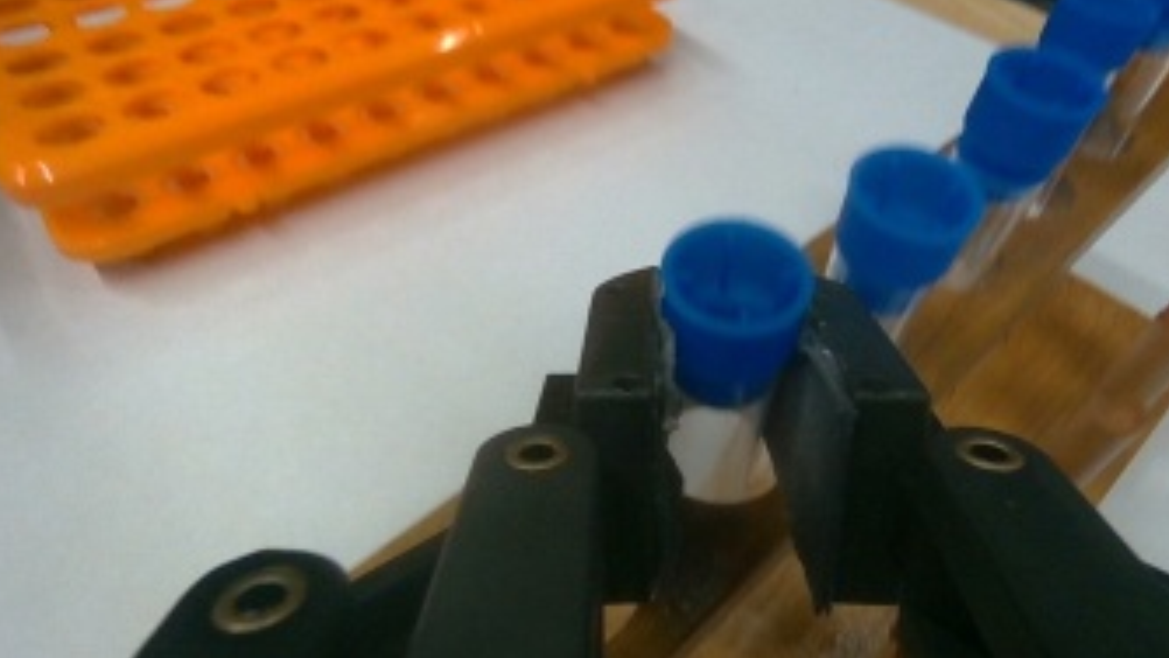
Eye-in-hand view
To reach the blue-capped tube seen at (1037, 96), which vertical direction in the picture must the blue cap seen at (733, 271) travel?
A: down
B: up
B
Which direction, right or left, would a robot push the orange rack seen at (204, 78) to get it to the blue-capped tube seen at (1037, 96)?
A: right
B: left
A
Okay, so there's the orange rack seen at (204, 78). Is the blue cap seen at (733, 271) closer to the camera than that, or farther?
A: closer
B: farther
A
Toward the orange rack seen at (204, 78): must the blue cap seen at (733, 271) shift left or right in the frame?
A: left
B: right
A
Down or up in the picture: which way must the orange rack seen at (204, 78) go to end up at the blue cap seen at (733, 271)?
A: up
B: down
B
Select farther or closer: relative to the camera, which way must the orange rack seen at (204, 78) move to reach the blue-capped tube seen at (1037, 96)?
A: farther
B: closer
B
